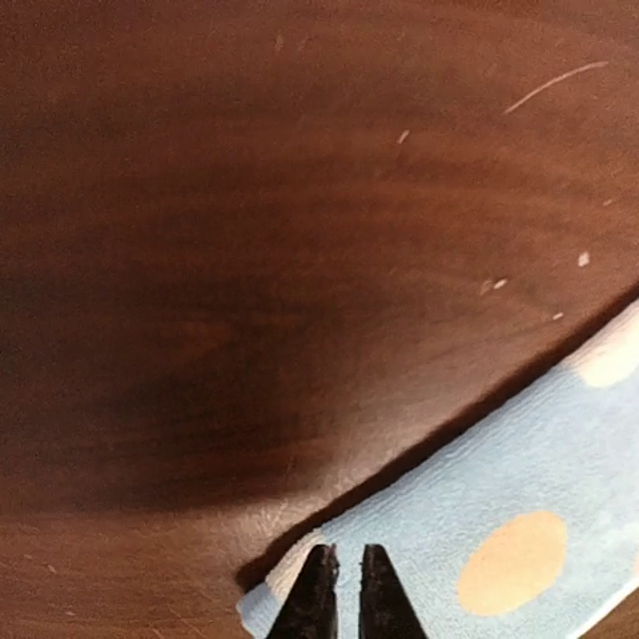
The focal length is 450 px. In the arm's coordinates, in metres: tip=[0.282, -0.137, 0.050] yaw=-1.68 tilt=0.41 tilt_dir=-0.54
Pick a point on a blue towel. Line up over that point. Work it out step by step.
Blue towel: at (534, 522)
Where the gripper would land: (347, 565)
Gap right in the picture ≈ 0.072 m
Gap up in the picture ≈ -0.015 m (as if seen from straight overhead; perspective puts the point's pixel above the landing spot)
Picture right, in the arm's axes = (cos(yaw), sin(yaw)) = (cos(-1.68), sin(-1.68)) = (-0.109, -0.994)
Picture up, in the arm's axes = (-sin(yaw), cos(yaw)) = (0.994, -0.109)
Move = gap right × picture right + gap up × picture up = 0.072 × (-0.109, -0.994) + (-0.015) × (0.994, -0.109) = (-0.023, -0.070) m
Goal = tip + move = (0.282, -0.137) + (-0.023, -0.070) = (0.259, -0.207) m
Distance to move = √((-0.023)² + (-0.070)²) = 0.074 m
Lined up to begin with (within 0.02 m)? 0.074 ≥ 0.02, so no
